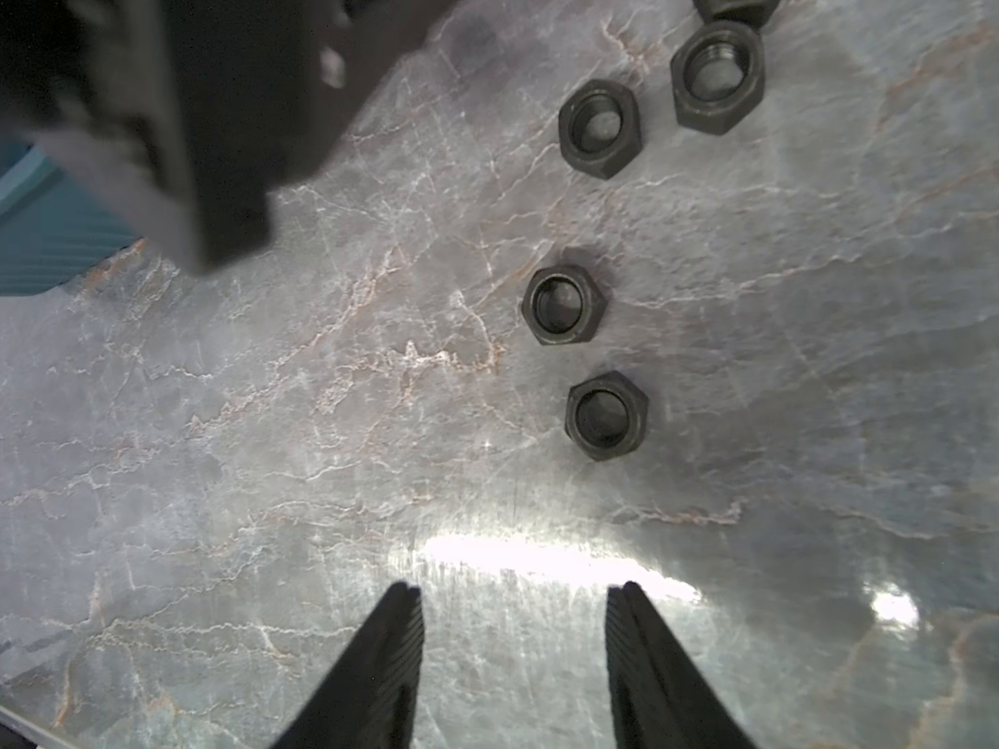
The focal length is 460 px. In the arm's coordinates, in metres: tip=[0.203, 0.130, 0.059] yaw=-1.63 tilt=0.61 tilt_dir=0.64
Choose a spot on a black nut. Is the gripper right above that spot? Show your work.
Black nut: at (609, 404)
Going straight down, the gripper lands at: (575, 530)
Offset right in the image ≈ 0.012 m
Offset up in the image ≈ 0.037 m
Image right, in the arm's axes = (cos(yaw), sin(yaw)) = (cos(-1.63), sin(-1.63)) = (-0.059, -0.998)
Image up, in the arm's axes = (-sin(yaw), cos(yaw)) = (0.998, -0.059)
Move = offset right · image right + offset up · image up = 0.012 · (-0.059, -0.998) + 0.037 · (0.998, -0.059) = (0.036, -0.014) m
Goal = tip + move = (0.203, 0.130) + (0.036, -0.014) = (0.239, 0.116) m
Distance to move = √(0.036² + (-0.014)²) = 0.039 m
Lined up (within 0.02 m)? 0.039 ≥ 0.02, so no
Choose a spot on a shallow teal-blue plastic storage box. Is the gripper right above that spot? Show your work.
Shallow teal-blue plastic storage box: at (34, 232)
Going straight down, the gripper lands at: (575, 530)
Offset right in the image ≈ -0.199 m
Offset up in the image ≈ 0.090 m
Image right, in the arm's axes = (cos(yaw), sin(yaw)) = (cos(-1.63), sin(-1.63)) = (-0.059, -0.998)
Image up, in the arm's axes = (-sin(yaw), cos(yaw)) = (0.998, -0.059)
Move = offset right · image right + offset up · image up = -0.199 · (-0.059, -0.998) + 0.090 · (0.998, -0.059) = (0.102, 0.193) m
Goal = tip + move = (0.203, 0.130) + (0.102, 0.193) = (0.305, 0.323) m
Distance to move = √(0.102² + 0.193²) = 0.218 m
Lined up (within 0.02 m)? 0.218 ≥ 0.02, so no
